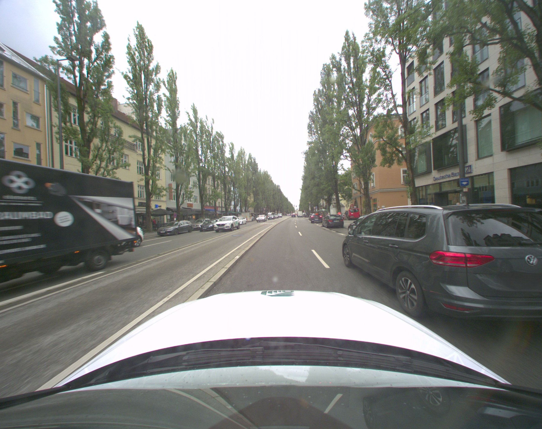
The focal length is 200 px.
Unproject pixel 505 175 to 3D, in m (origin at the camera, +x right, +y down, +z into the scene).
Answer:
(16.22, -2.62, 14.27)

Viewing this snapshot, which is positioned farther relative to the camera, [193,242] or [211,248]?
[193,242]

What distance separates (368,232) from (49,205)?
832 cm

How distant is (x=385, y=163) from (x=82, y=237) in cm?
1845

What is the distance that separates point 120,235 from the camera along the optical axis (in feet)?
25.2

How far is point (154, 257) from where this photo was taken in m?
7.87

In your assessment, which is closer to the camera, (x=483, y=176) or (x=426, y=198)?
(x=483, y=176)

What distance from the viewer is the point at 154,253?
376 inches

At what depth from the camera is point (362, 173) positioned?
2423 centimetres

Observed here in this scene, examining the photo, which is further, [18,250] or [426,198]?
[426,198]

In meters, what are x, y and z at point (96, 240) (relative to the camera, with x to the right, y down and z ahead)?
(-5.88, 0.88, 6.68)

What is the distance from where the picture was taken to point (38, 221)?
17.1 ft

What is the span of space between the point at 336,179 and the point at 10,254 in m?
39.3

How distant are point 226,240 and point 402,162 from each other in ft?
49.6

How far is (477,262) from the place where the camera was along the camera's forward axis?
2170 mm

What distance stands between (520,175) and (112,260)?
925 inches

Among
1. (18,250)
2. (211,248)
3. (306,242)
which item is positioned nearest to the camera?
(18,250)

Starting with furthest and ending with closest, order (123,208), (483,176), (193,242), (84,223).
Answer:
(483,176) > (193,242) > (123,208) > (84,223)

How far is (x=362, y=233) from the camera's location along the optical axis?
16.1 feet

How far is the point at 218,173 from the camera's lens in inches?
1806

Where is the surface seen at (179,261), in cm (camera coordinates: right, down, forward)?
(-326, 163, 694)

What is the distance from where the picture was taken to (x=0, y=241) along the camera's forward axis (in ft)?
15.1

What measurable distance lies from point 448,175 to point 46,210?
2617cm
